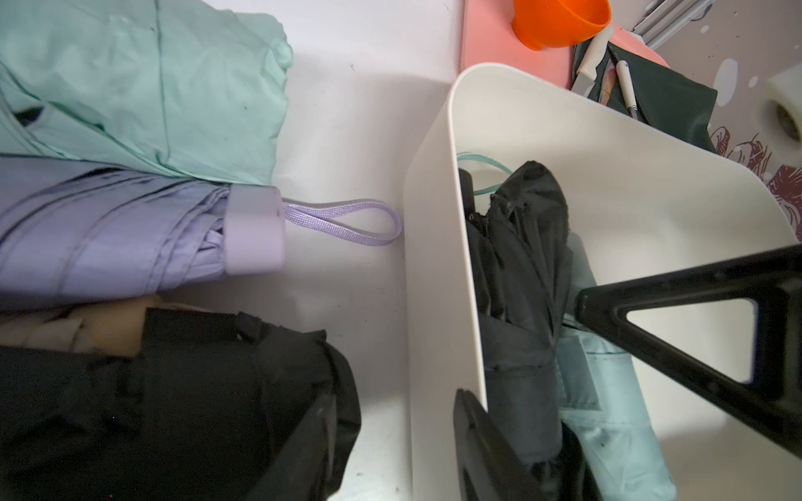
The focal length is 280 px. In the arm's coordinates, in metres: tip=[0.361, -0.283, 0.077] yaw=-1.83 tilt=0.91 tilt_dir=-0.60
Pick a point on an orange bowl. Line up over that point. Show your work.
Orange bowl: pixel (549, 23)
Where the gripper would land: (348, 388)
Gap right in the picture ≈ 0.175 m
Gap up in the picture ≈ 0.306 m
Picture right, in the arm's axes = (cos(yaw), sin(yaw)) = (cos(-1.83), sin(-1.83)) = (-0.256, -0.967)
Picture up, in the arm's axes = (-sin(yaw), cos(yaw)) = (0.967, -0.256)
Move = gap right × picture right + gap up × picture up = 0.175 × (-0.256, -0.967) + 0.306 × (0.967, -0.256) = (0.251, -0.248) m
Goal = tip + move = (0.361, -0.283) + (0.251, -0.248) = (0.612, -0.531) m
Distance to move = √(0.251² + (-0.248)²) = 0.353 m
Lined up already (within 0.02 m)? 0.353 ≥ 0.02, so no
